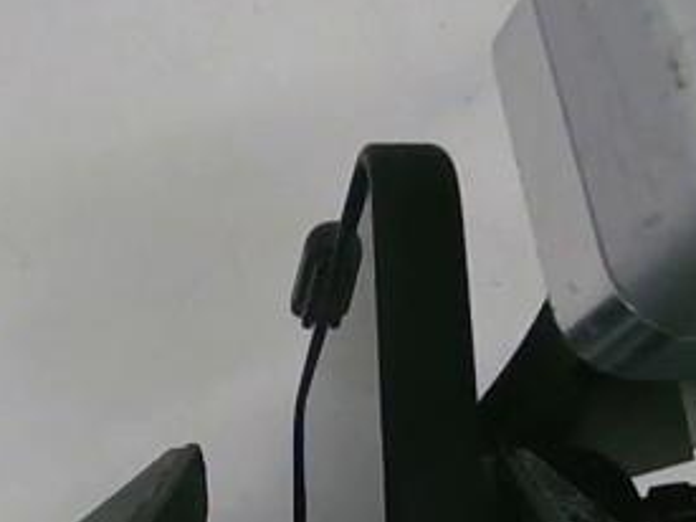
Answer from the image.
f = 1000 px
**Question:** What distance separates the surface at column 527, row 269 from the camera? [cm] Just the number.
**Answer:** 38.5

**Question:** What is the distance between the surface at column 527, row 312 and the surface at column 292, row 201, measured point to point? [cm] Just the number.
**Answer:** 10.0

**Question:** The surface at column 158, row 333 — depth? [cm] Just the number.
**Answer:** 36.4

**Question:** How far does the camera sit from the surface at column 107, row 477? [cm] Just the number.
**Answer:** 34.4

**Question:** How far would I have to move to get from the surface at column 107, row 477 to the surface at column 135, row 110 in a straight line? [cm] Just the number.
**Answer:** 14.3

